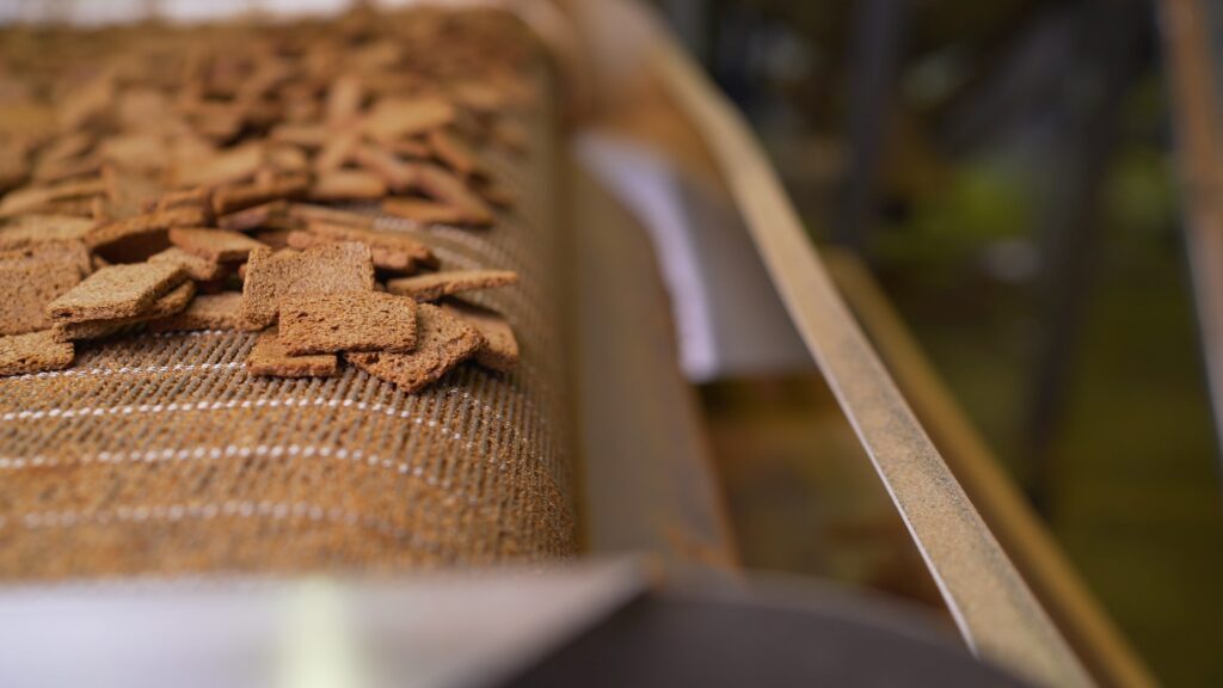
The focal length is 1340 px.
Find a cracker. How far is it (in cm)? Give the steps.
Pixel: (118, 325)
Edges: (55, 338), (195, 295)
Size in the image = √((195 − 55)² + (338 − 295)²) = 146 px
Physical size ≈ 3.7 cm
Depth = focal length × physical size / size in the image = 1340 × 3.7 / 146 = 34.0 cm
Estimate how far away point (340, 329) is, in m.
0.331
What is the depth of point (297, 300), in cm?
34.0
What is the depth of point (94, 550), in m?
0.264
